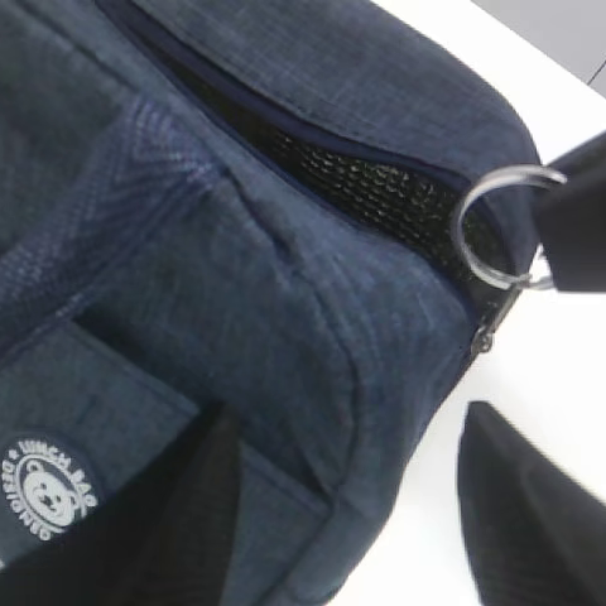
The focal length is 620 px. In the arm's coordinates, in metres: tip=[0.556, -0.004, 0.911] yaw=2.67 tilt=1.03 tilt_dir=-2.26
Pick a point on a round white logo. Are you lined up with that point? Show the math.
Round white logo: at (52, 485)
Spot straight below the gripper: (352, 465)
Offset right in the picture ≈ -0.056 m
Offset up in the picture ≈ 0.012 m, ignoring height (the point only appears below the landing spot because of the viewpoint)
Picture right, in the arm's axes = (cos(yaw), sin(yaw)) = (cos(2.67), sin(2.67)) = (-0.891, 0.454)
Picture up, in the arm's axes = (-sin(yaw), cos(yaw)) = (-0.454, -0.891)
Move = offset right × picture right + offset up × picture up = -0.056 × (-0.891, 0.454) + 0.012 × (-0.454, -0.891) = (0.044, -0.036) m
New position = tip + move = (0.556, -0.004) + (0.044, -0.036) = (0.600, -0.040) m
Length of the move = √(0.044² + (-0.036)²) = 0.057 m
Lined up (within 0.02 m)? 0.057 ≥ 0.02, so no
